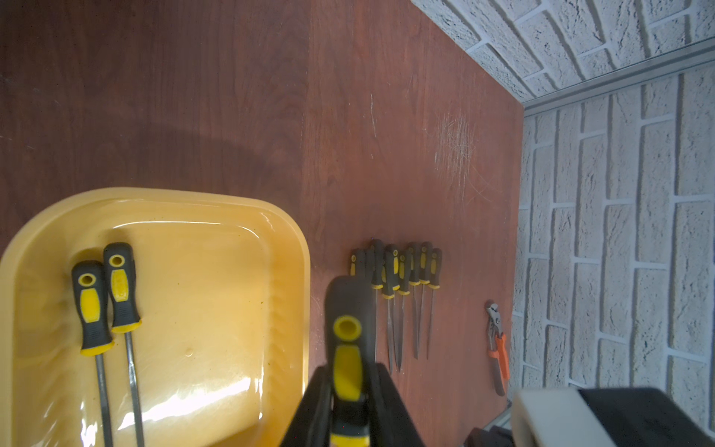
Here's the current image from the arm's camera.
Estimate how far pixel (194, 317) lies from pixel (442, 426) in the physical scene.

About 462 millimeters, straight-line.

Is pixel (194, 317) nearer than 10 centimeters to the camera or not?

no

